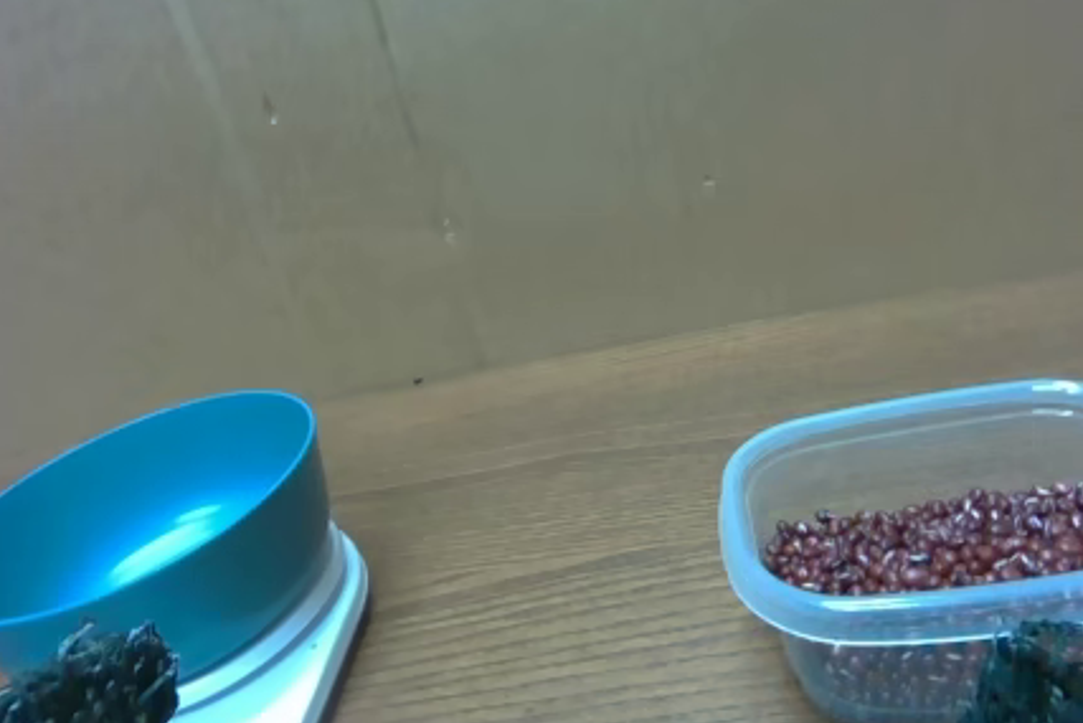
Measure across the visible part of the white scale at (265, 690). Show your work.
True size ≈ 5.0 cm
Edges: (214, 670), (325, 715)
Size in pixels = √((325 − 214)² + (715 − 670)²) = 120 px
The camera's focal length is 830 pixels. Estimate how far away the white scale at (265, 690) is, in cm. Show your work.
Depth = focal length × true size / size in pixels = 830 × 5.0 / 120 = 34.6 cm
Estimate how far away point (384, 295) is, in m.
0.63
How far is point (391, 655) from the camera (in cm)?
38.1
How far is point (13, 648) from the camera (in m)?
0.29
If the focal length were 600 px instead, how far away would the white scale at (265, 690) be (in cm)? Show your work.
Depth = focal length × true size / size in pixels = 600 × 5.0 / 120 = 25.0 cm
